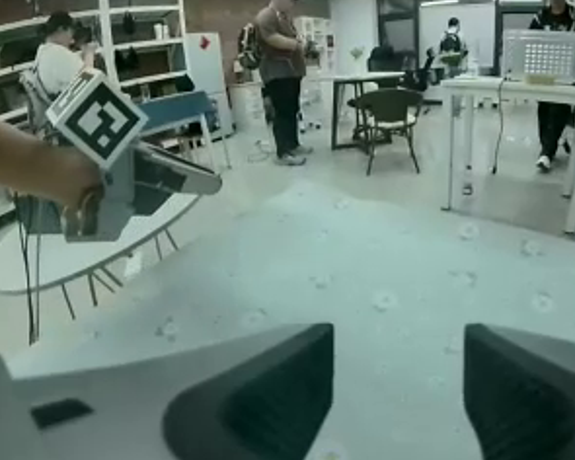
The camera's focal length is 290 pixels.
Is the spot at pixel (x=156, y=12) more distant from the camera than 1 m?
yes
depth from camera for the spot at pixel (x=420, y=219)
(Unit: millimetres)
371 mm or so.
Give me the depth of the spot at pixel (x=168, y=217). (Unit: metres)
0.508 m from the camera.
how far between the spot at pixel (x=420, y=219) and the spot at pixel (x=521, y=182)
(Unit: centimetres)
Approximately 195.6 cm.
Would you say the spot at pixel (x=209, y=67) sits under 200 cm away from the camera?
no
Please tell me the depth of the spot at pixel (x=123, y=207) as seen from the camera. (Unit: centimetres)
The depth is 34.4 cm.
